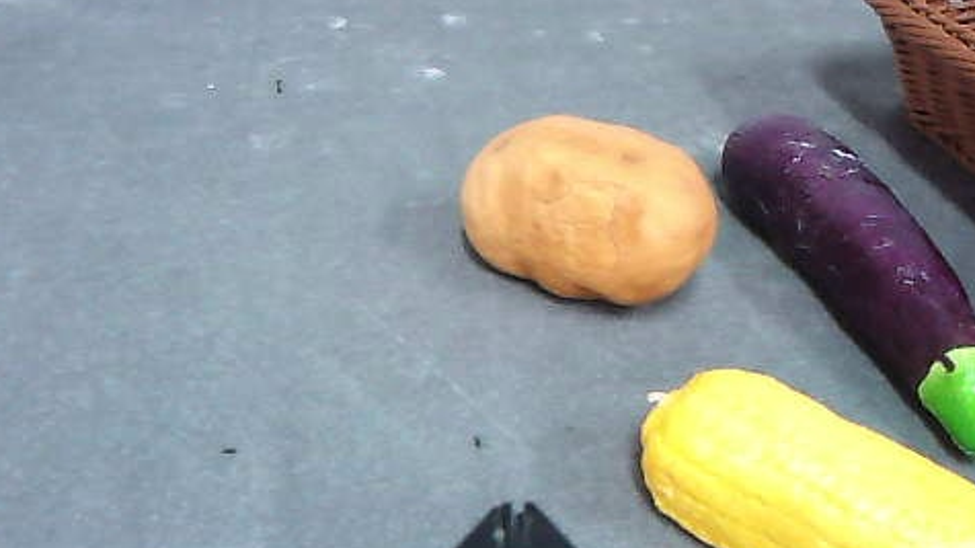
<question>Is the sign of range_to(the purple eggplant) minus range_to(the yellow corn cob) positive or negative?</question>
<answer>positive</answer>
<question>Looking from the camera, where would a wedge on the orange-brown potato stop it from drifting sideways into the yellow corn cob, right or left?</question>
<answer>right</answer>
<question>A robot must accept the correct claim about distance to the camera. Which does it accept: the purple eggplant is nearer or the yellow corn cob is nearer?</question>
<answer>the yellow corn cob is nearer</answer>
<question>Would a left-to-right scan of this photo reach the purple eggplant before the orange-brown potato?</question>
<answer>no</answer>
